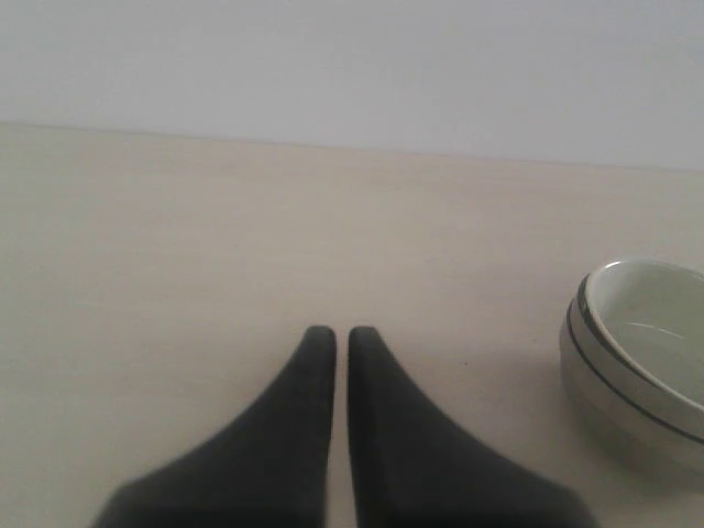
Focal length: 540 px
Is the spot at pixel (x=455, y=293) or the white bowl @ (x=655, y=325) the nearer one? Between the spot at pixel (x=455, y=293) and the white bowl @ (x=655, y=325), the one more in the foreground is the white bowl @ (x=655, y=325).
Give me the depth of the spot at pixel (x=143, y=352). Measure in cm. From where the picture was taken, the spot at pixel (x=143, y=352) is about 36.7 cm away.
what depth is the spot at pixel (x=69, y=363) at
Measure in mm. The distance from the camera to the spot at pixel (x=69, y=363) is 353 mm.
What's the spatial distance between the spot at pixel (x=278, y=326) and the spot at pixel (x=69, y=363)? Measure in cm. The distance of the spot at pixel (x=278, y=326) from the spot at pixel (x=69, y=363) is about 13.7 cm.
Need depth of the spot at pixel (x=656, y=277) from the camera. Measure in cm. From where the picture was taken, the spot at pixel (x=656, y=277) is about 36.0 cm away.
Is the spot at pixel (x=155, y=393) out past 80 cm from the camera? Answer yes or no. No.
